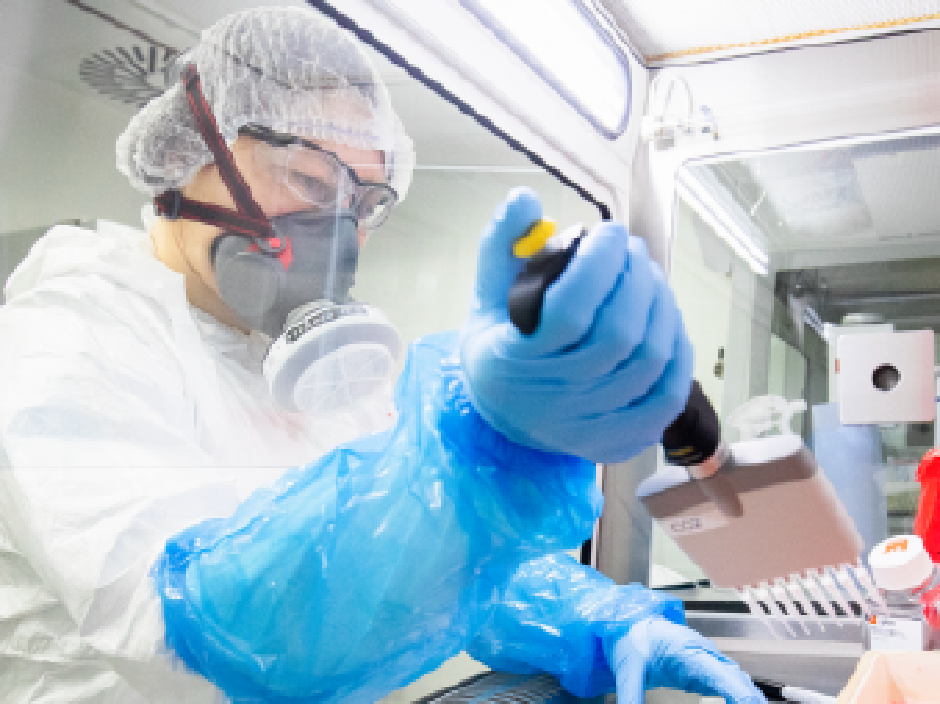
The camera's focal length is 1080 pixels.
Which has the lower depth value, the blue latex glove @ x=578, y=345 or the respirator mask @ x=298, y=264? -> the blue latex glove
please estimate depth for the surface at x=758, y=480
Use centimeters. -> 66.2 centimeters
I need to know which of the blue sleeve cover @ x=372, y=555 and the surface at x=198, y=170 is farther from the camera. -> the surface at x=198, y=170
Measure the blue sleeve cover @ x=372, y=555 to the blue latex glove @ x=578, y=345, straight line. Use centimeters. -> 19.6 centimeters
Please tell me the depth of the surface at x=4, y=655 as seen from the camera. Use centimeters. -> 74.0 centimeters
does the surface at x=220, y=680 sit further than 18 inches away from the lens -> yes
